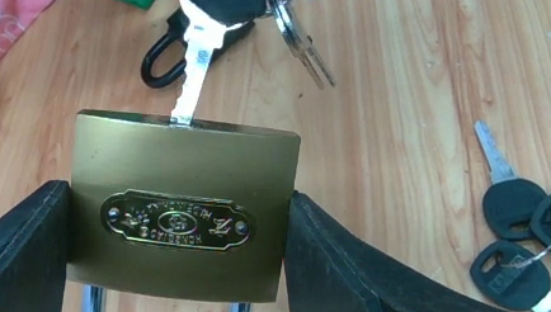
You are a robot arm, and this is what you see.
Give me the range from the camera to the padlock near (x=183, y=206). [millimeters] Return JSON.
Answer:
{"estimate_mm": 135}
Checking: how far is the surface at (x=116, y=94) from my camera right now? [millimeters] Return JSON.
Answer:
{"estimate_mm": 419}
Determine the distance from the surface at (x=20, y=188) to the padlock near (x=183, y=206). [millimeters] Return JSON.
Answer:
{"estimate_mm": 338}
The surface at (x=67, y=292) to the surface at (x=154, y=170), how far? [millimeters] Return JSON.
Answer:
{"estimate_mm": 260}
